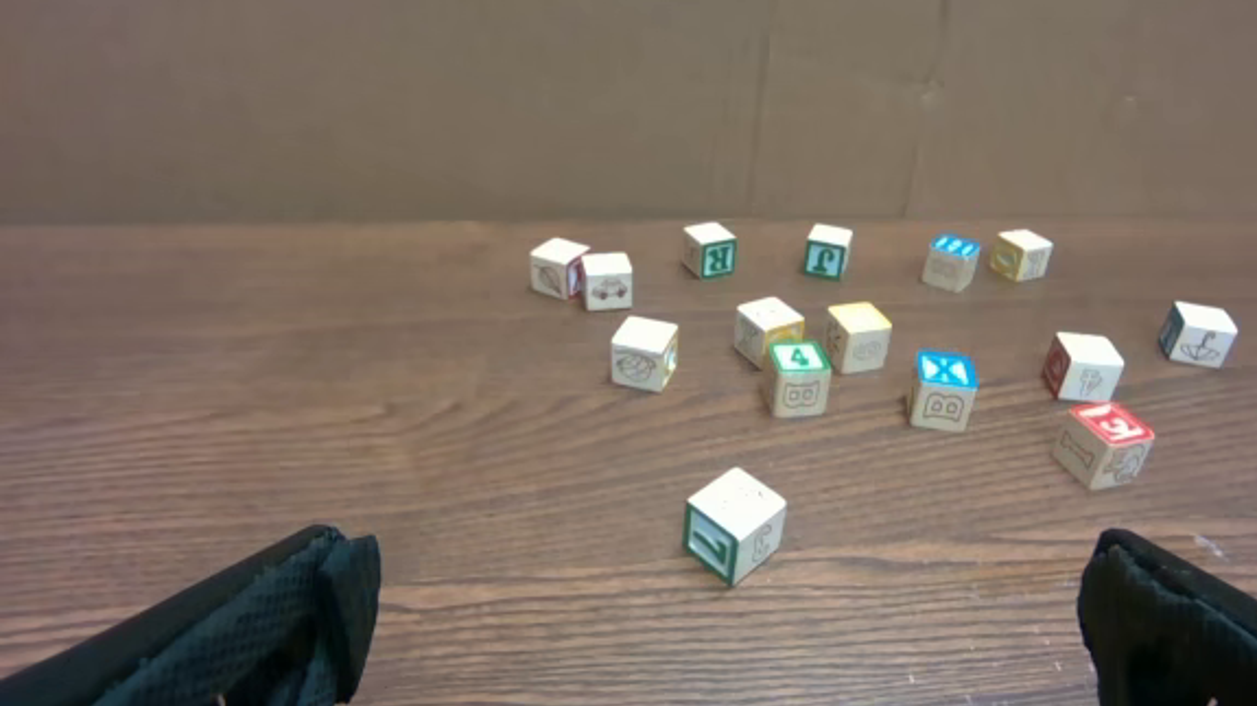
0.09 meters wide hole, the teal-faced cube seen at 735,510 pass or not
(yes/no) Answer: yes
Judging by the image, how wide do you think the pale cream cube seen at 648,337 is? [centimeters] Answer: roughly 3.6 centimeters
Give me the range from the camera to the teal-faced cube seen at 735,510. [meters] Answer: roughly 0.290 meters
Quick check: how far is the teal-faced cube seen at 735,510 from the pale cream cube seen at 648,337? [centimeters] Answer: roughly 13.6 centimeters
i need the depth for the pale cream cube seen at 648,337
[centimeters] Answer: roughly 39.9 centimeters
